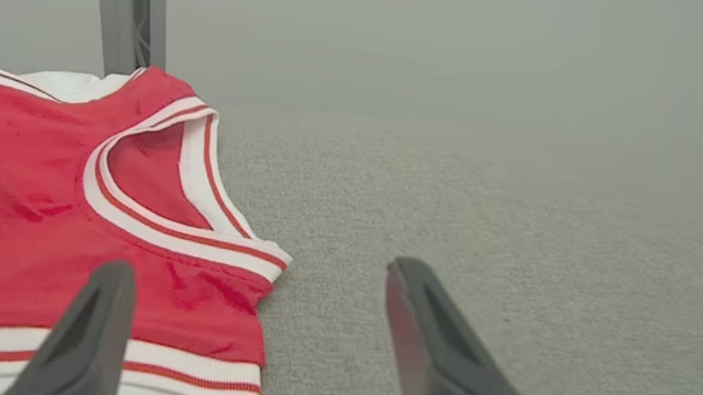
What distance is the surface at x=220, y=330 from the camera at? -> 22.0 cm
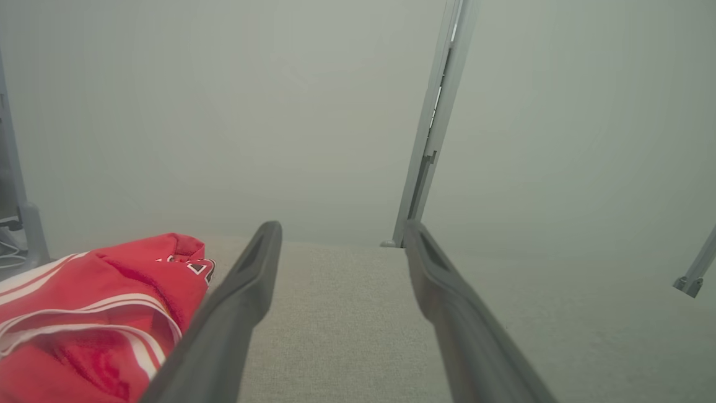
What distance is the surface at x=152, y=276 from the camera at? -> 23.9 cm
